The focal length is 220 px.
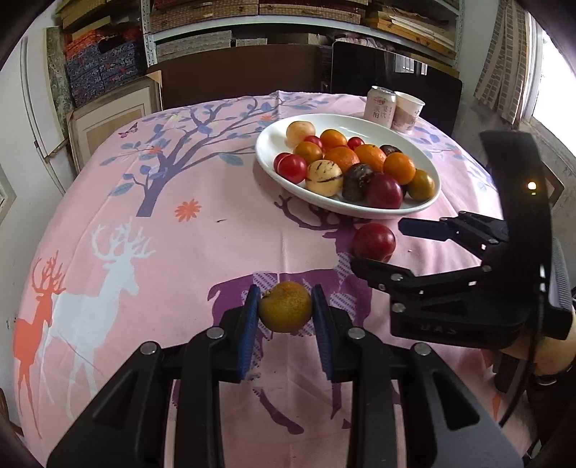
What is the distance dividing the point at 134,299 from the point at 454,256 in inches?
13.26

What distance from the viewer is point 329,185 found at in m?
0.214

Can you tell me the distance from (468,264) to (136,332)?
0.347m

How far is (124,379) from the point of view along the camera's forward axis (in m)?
0.046

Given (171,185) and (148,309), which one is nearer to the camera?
(148,309)

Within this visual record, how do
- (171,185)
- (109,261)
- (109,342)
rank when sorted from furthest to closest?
(171,185) → (109,261) → (109,342)

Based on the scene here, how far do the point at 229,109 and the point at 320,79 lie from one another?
802 millimetres

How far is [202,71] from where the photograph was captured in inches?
31.68

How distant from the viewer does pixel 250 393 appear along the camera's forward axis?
0.125 meters

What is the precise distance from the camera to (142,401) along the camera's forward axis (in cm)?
4.0

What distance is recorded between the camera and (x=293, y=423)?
4.36 inches

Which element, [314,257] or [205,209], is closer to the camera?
[314,257]

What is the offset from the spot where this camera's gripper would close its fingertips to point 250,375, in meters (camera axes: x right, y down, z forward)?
(-0.024, 0.063, 0.003)

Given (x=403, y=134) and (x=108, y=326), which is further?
(x=403, y=134)

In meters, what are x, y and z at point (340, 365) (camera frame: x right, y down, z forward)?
(0.018, 0.043, 0.064)

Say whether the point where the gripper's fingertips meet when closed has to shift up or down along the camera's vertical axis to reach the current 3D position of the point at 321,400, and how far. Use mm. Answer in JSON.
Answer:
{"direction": "down", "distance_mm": 79}

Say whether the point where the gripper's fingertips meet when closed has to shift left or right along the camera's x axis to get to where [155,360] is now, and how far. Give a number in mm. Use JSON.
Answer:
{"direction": "left", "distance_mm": 44}

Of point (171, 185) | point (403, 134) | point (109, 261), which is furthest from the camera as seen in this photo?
point (403, 134)

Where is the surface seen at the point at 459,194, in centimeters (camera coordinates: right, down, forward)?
(28.1, -6.9, 27.1)

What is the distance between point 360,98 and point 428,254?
1.839 ft

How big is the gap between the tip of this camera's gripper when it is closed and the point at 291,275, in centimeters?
5.7

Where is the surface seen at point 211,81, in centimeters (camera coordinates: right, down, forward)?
(-36.5, -77.0, 85.4)

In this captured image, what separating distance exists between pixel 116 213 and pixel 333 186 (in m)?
0.270

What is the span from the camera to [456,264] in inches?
7.62

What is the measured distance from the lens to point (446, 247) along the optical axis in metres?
0.209

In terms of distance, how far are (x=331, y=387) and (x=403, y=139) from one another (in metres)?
0.366

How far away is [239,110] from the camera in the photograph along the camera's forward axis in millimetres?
429
